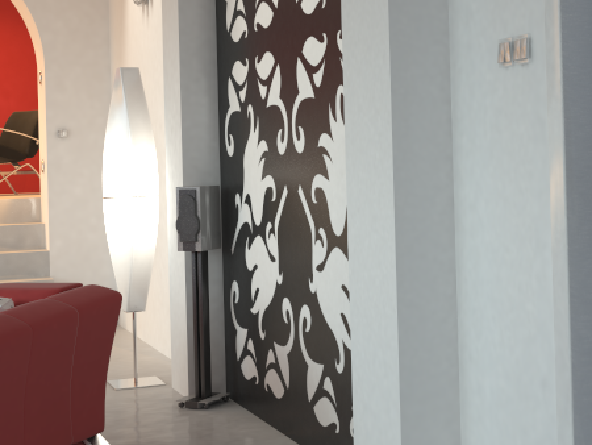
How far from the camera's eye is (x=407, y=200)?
350 centimetres

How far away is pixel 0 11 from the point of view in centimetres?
1192

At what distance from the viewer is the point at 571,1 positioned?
2.89 m

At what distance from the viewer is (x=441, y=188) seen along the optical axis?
3.53m

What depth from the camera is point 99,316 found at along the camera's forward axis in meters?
4.80

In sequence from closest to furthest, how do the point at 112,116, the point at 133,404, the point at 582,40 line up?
1. the point at 582,40
2. the point at 133,404
3. the point at 112,116

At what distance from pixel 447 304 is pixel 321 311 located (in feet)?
4.14

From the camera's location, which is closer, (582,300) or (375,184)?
(582,300)

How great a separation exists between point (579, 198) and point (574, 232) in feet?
0.29

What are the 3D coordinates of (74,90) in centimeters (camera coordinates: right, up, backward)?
(-172, 103, -921)

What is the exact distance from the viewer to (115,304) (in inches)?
193

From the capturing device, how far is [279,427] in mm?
5378

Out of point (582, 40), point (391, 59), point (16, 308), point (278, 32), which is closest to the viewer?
point (582, 40)

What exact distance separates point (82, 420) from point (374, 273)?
5.46ft

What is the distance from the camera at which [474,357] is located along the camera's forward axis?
11.4 ft

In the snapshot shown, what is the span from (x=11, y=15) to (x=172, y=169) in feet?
20.6

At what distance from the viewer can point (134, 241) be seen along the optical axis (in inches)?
259

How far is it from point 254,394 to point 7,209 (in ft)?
14.7

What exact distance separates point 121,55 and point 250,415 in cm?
390

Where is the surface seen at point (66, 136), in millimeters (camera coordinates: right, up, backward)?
(-1772, 674, -9198)

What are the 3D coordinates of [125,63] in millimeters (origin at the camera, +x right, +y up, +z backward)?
(-1250, 1170, -8668)

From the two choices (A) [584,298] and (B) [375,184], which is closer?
(A) [584,298]
